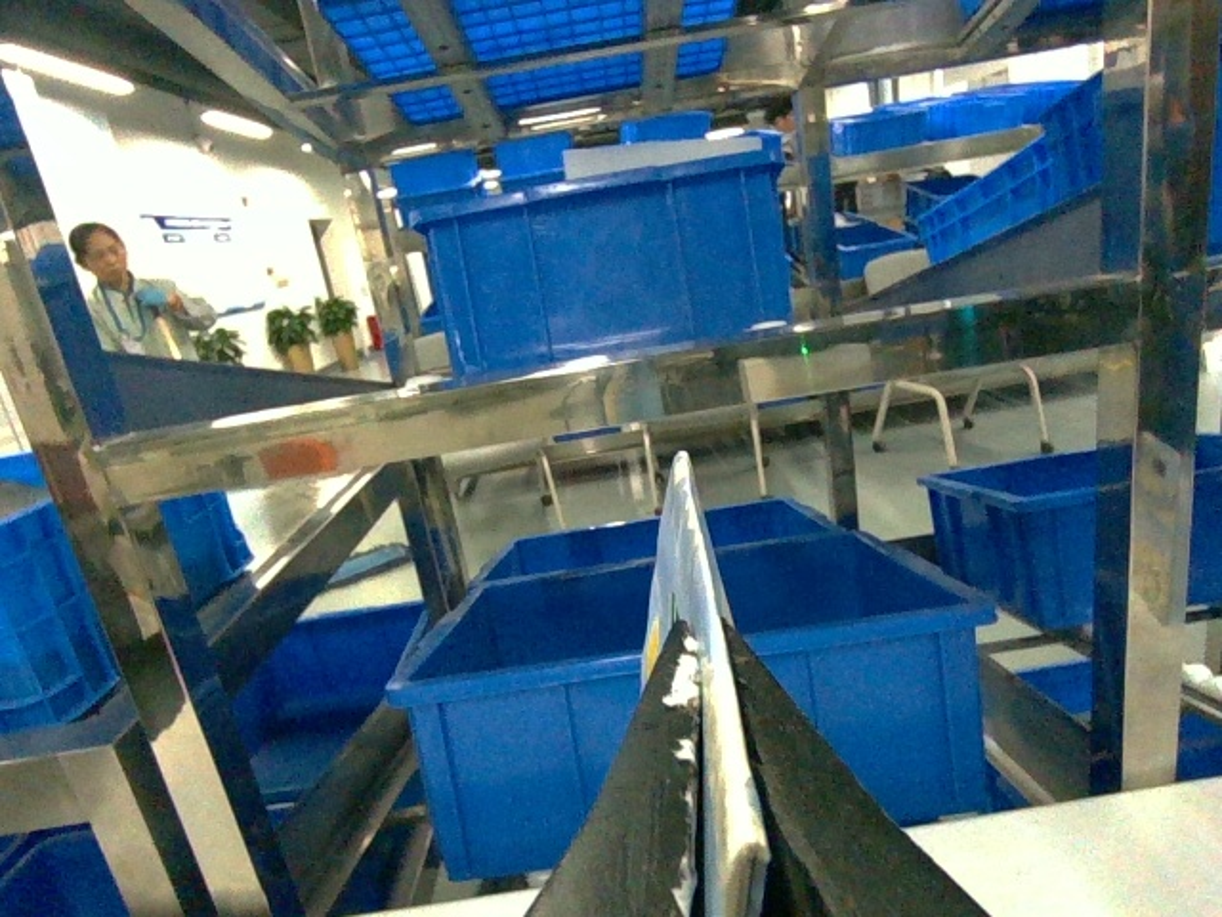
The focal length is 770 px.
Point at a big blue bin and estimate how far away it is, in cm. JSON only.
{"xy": [625, 262], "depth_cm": 71.5}
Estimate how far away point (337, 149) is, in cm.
100.6
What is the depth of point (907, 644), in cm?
58.5
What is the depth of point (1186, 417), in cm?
45.5
